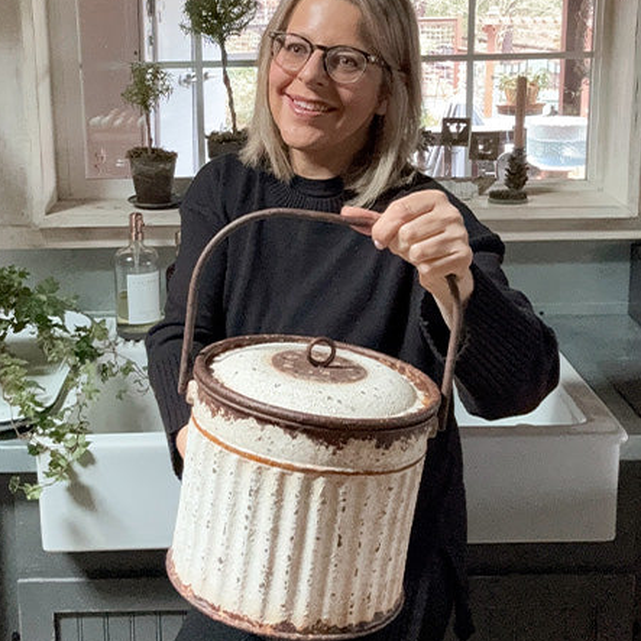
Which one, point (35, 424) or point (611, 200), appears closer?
point (35, 424)

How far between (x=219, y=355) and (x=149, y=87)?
1.27 meters

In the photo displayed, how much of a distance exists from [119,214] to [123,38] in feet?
1.12

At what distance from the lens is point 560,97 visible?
8.04ft

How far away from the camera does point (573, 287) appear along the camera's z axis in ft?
7.90

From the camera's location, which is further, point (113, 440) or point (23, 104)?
point (23, 104)

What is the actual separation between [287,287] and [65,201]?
3.35 feet

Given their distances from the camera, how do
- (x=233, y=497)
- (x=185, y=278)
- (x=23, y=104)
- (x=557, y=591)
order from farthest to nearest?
(x=23, y=104)
(x=557, y=591)
(x=185, y=278)
(x=233, y=497)

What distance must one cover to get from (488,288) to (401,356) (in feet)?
0.70

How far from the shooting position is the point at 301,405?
106 cm

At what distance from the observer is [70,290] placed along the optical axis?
236cm

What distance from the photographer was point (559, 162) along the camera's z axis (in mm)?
2493

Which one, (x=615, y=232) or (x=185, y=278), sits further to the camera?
(x=615, y=232)

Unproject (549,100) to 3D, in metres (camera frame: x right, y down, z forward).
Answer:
(0.44, -0.43, 2.45)

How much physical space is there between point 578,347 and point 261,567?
3.99ft

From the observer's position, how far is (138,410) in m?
2.11

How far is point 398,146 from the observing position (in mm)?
1586

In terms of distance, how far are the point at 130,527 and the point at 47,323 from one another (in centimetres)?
39

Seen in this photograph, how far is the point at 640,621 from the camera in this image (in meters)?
1.91

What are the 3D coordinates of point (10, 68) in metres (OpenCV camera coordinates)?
(-0.55, -0.44, 2.21)

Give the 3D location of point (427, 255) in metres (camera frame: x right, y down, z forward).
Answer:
(0.10, -0.06, 1.21)

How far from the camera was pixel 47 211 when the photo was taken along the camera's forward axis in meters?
2.33

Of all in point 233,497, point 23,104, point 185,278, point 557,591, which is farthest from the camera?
point 23,104
